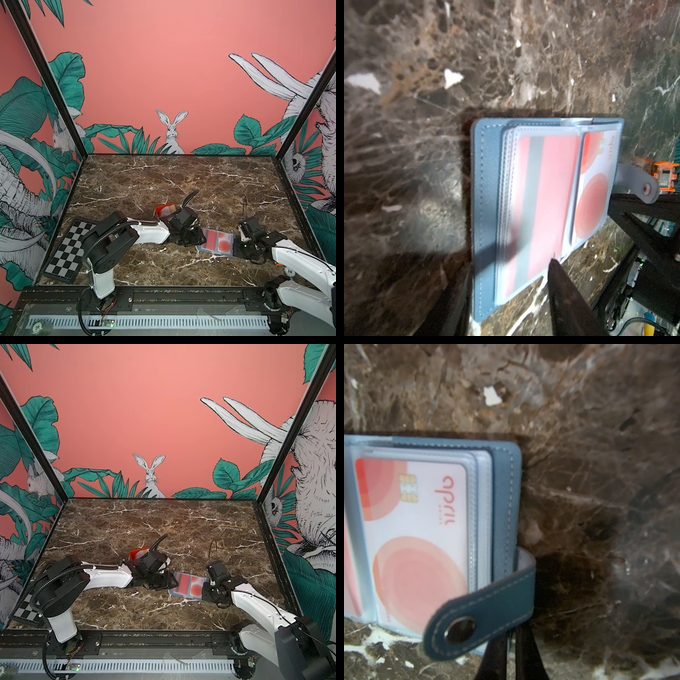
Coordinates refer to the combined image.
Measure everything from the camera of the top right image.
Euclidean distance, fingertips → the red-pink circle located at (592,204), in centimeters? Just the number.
9.8
